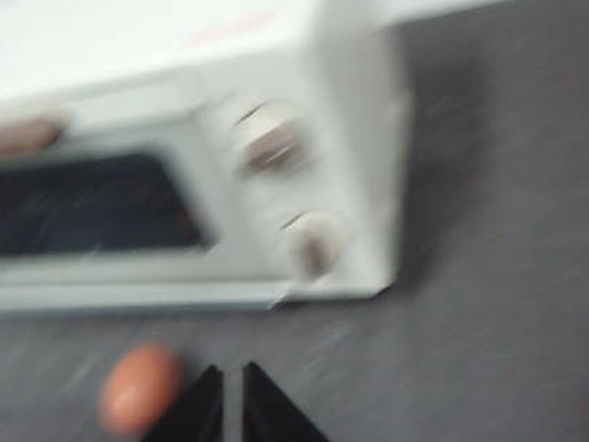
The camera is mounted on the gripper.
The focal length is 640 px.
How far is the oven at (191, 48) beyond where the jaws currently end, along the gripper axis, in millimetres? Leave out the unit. 220
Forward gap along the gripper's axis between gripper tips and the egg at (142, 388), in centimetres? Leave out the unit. 22
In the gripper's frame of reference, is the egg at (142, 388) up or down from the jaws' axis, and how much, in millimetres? down: 159
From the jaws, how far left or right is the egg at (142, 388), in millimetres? left: 53
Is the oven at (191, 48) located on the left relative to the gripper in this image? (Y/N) Y
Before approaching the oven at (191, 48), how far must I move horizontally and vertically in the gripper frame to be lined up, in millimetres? left: 19 and up: 42
